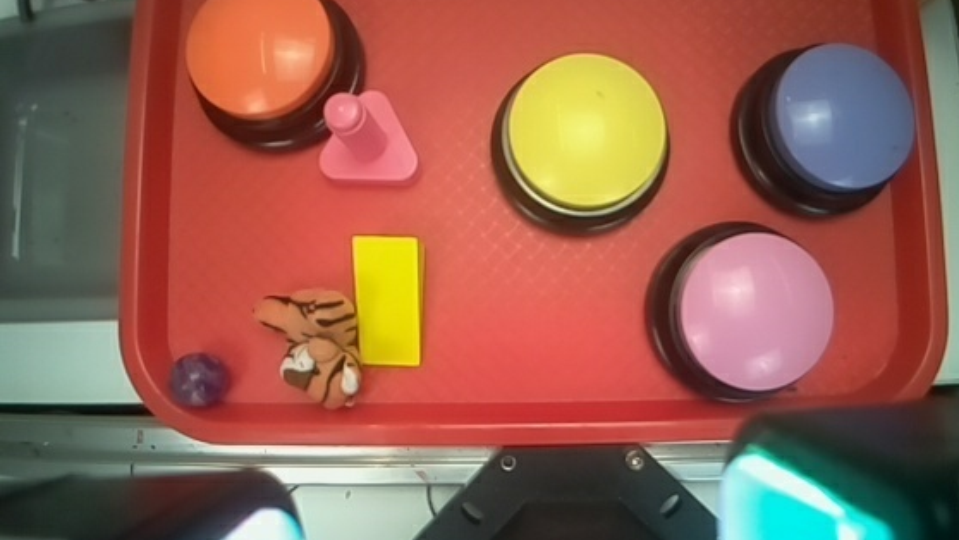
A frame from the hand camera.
Query: Determine the physical width of the pink button. (in mm) Answer in JSON.
Result: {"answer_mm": 70}
Query: Depth of the pink button from the viewer, in mm? Answer in JSON.
Result: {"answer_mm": 250}
